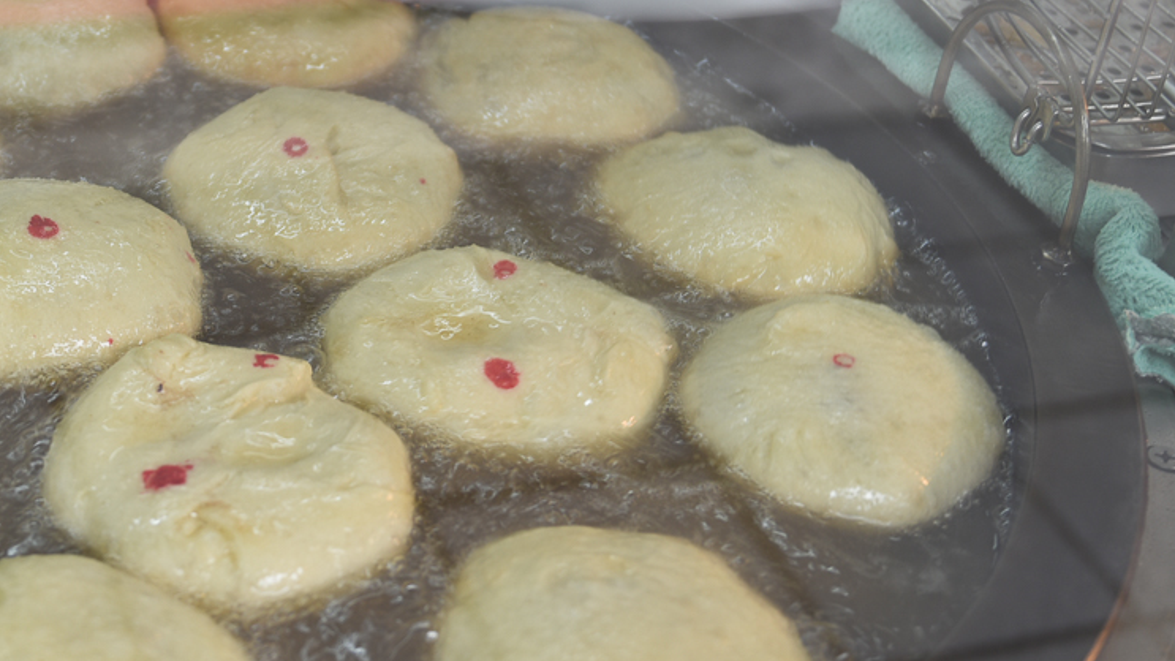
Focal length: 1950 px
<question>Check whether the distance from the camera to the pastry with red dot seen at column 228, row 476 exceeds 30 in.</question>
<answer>No</answer>
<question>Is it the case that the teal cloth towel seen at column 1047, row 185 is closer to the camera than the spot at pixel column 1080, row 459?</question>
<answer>No</answer>
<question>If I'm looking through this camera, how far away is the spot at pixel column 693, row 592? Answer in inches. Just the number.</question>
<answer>21.9</answer>
